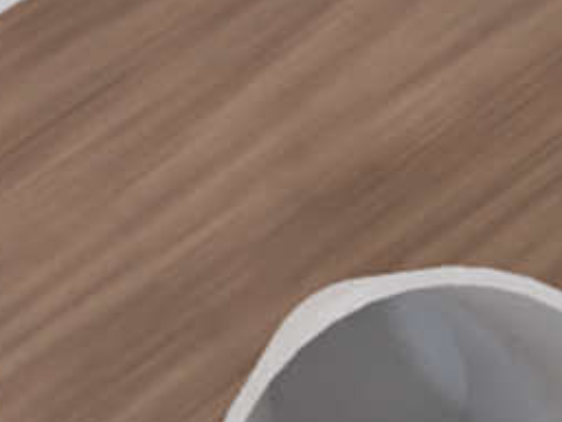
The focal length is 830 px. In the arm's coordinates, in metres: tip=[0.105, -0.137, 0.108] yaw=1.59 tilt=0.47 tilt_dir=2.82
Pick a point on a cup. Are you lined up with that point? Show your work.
Cup: pixel (426, 409)
Where the gripper would land: (290, 352)
Error right in the image ≈ 0.043 m
Error up in the image ≈ -0.034 m
Image right, in the arm's axes = (cos(yaw), sin(yaw)) = (cos(1.59), sin(1.59)) = (-0.019, 1.000)
Image up, in the arm's axes = (-sin(yaw), cos(yaw)) = (-1.000, -0.019)
Move = error right × image right + error up × image up = 0.043 × (-0.019, 1.000) + (-0.034) × (-1.000, -0.019) = (0.033, 0.044) m
New position = tip + move = (0.105, -0.137) + (0.033, 0.044) = (0.138, -0.093) m
Distance to move = √(0.033² + 0.044²) = 0.055 m
Lined up (within 0.02 m)? 0.055 ≥ 0.02, so no
